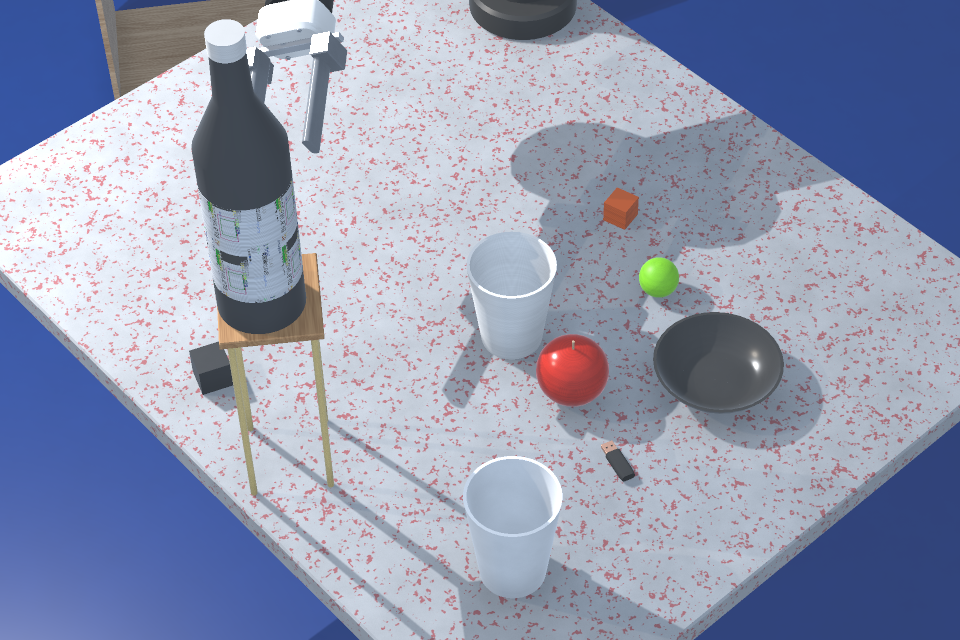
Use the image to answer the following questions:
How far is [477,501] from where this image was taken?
1.818 m

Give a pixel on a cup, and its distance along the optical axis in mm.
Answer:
(511, 276), 2029 mm

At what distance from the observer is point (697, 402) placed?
1.981 m

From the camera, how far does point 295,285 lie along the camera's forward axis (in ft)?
5.703

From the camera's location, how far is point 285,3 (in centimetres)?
195.8

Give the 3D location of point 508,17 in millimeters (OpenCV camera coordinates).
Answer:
(31, -333, 2304)

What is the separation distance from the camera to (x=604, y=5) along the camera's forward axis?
10.924 ft

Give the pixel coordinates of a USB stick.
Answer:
(618, 461)

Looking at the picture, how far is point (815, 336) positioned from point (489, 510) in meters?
0.406

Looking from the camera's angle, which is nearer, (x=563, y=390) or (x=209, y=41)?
(x=209, y=41)

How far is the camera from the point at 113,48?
3160 mm

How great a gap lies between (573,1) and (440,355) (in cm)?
51.1

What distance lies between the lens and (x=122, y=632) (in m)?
2.576

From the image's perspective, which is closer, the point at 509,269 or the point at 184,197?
the point at 509,269

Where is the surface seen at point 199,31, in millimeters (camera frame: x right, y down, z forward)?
(-441, -454, 3289)

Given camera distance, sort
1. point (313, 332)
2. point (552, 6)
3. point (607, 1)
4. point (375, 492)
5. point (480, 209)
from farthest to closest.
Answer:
point (607, 1) > point (552, 6) > point (480, 209) > point (375, 492) > point (313, 332)

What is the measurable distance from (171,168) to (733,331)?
62.2 cm

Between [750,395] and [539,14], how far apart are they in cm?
55.2

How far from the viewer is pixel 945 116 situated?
124.15 inches
